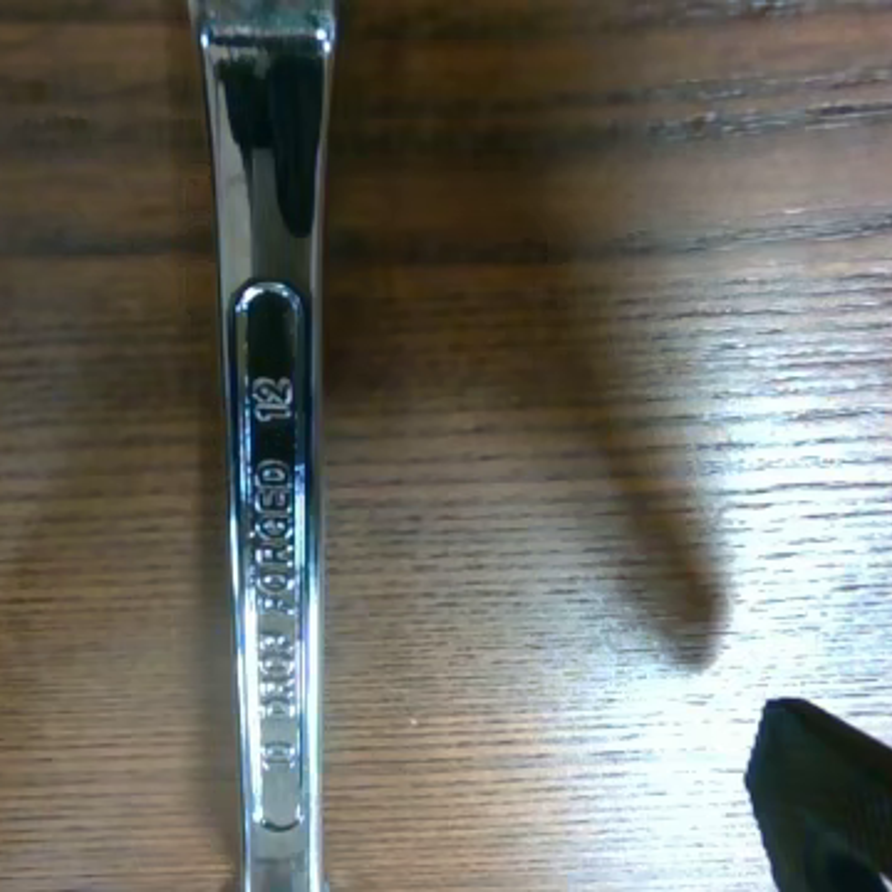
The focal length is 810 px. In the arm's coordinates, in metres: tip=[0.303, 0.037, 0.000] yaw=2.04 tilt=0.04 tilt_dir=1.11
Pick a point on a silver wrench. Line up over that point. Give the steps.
Silver wrench: at (266, 38)
Spot straight below the gripper: (359, 669)
Offset right in the picture: about -0.007 m
Offset up in the picture: about 0.074 m
Picture right, in the arm's axes = (cos(yaw), sin(yaw)) = (cos(2.04), sin(2.04)) = (-0.452, 0.892)
Picture up, in the arm's axes = (-sin(yaw), cos(yaw)) = (-0.892, -0.452)
Move = offset right * picture right + offset up * picture up = -0.007 * (-0.452, 0.892) + 0.074 * (-0.892, -0.452) = (-0.063, -0.040) m
Target = tip + move = (0.303, 0.037) + (-0.063, -0.040) = (0.240, -0.003) m
Length of the move = sqrt((-0.063)^2 + (-0.040)^2) = 0.075 m
Lined up to begin with (within 0.02 m)? 0.075 >= 0.02, so no
